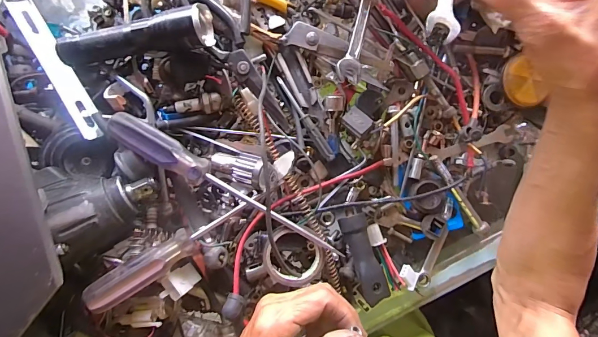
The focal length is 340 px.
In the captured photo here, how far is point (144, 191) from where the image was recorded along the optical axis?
0.985 feet

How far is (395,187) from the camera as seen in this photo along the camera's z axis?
0.355 m

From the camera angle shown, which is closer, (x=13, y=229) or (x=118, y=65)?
(x=13, y=229)

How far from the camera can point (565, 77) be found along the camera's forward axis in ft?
0.704

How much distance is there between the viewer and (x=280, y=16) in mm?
329

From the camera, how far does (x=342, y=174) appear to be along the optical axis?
34.5 centimetres

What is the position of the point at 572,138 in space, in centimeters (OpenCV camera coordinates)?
(19.2, -2.1, 23.8)

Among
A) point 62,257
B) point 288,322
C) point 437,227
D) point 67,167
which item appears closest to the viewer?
point 288,322

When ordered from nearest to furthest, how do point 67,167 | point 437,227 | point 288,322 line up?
point 288,322 → point 67,167 → point 437,227

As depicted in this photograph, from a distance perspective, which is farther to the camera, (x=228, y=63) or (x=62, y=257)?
(x=228, y=63)

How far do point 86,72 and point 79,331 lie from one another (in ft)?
0.814

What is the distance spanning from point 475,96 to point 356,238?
0.190 meters

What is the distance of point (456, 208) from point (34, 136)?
429 mm

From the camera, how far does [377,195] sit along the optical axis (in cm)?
35.4

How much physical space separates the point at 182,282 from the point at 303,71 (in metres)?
0.227

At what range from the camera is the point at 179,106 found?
325mm

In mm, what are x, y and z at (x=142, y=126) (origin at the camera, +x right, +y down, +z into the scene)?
(-135, -36, 292)

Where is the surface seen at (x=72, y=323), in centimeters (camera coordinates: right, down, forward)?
(-21.4, 14.6, 32.0)

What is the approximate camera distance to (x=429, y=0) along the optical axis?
0.315 metres

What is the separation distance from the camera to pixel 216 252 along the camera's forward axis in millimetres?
307

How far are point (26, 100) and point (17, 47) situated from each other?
53mm

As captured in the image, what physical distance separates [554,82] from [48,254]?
0.372m

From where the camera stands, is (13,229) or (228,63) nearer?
(13,229)
